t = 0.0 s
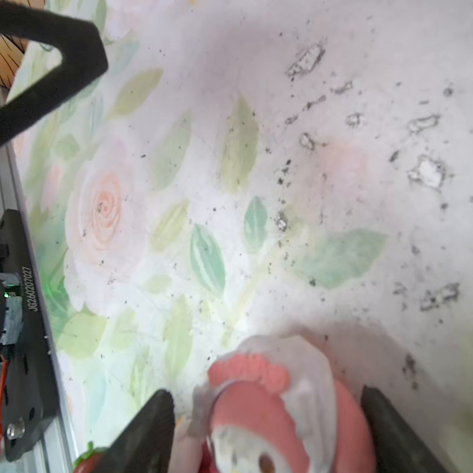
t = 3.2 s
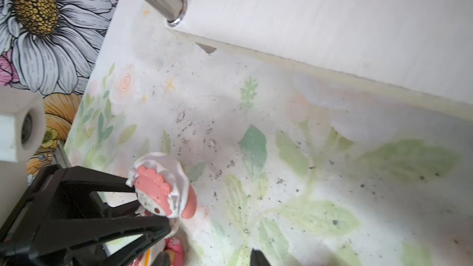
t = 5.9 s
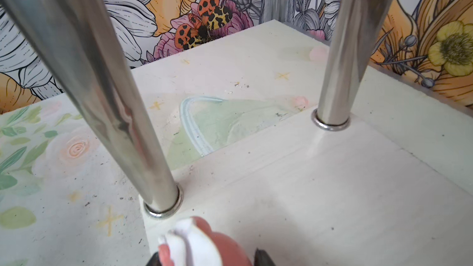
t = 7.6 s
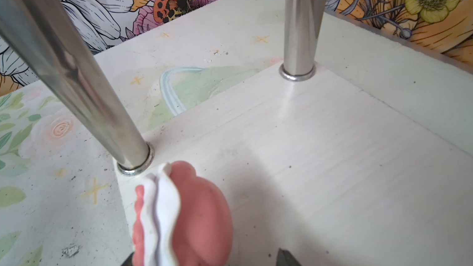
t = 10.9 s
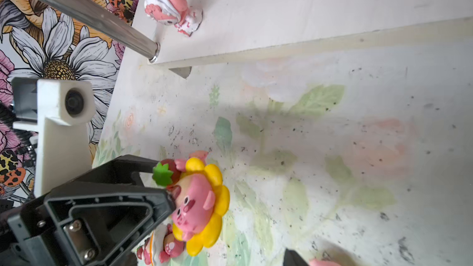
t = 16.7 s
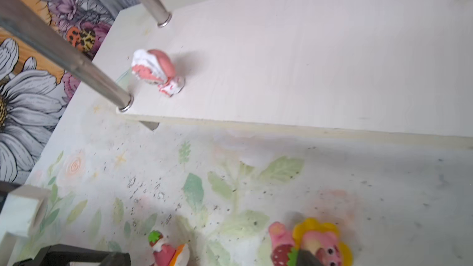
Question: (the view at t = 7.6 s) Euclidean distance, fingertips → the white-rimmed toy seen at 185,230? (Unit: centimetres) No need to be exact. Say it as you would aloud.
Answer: three centimetres

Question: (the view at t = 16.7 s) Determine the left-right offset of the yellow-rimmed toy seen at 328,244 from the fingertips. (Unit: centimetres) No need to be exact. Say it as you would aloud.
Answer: right by ten centimetres

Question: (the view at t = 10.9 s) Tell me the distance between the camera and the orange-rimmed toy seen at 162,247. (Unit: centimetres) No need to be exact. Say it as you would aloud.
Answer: twenty-seven centimetres

